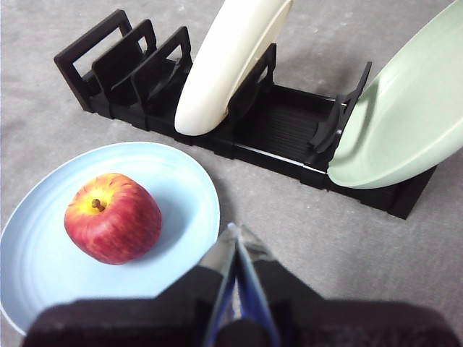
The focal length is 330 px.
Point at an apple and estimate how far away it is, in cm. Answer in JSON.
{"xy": [113, 217], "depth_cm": 24.2}
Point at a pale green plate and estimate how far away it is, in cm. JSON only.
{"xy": [404, 128], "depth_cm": 27.5}
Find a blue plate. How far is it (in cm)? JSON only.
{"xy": [47, 272], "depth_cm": 28.9}
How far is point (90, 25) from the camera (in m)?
0.561
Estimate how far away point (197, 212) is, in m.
0.311
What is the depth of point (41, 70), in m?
0.490
